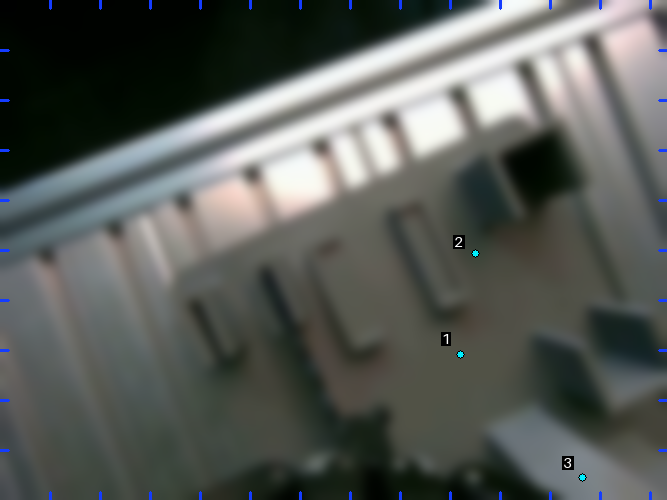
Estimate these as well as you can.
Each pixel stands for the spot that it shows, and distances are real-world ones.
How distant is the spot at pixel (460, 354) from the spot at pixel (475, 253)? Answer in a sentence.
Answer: The straight-line distance between the spot at pixel (475, 253) and the spot at pixel (460, 354) is 5.3 centimetres.
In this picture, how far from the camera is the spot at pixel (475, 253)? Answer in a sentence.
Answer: From the viewpoint of this photo, the spot at pixel (475, 253) is 21.3 centimetres away.
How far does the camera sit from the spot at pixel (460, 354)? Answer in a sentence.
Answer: The camera's distance to the spot at pixel (460, 354) comes out to 21.3 centimetres.
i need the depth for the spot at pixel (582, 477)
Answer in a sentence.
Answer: The spot at pixel (582, 477) lies at roughly 15.2 centimetres from the camera.
